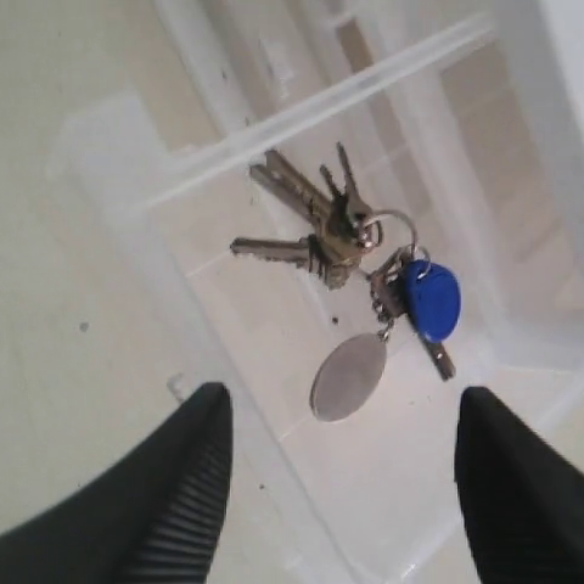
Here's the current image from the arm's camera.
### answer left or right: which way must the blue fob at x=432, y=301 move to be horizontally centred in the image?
left

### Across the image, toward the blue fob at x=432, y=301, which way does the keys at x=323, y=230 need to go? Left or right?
right

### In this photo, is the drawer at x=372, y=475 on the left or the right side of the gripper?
right

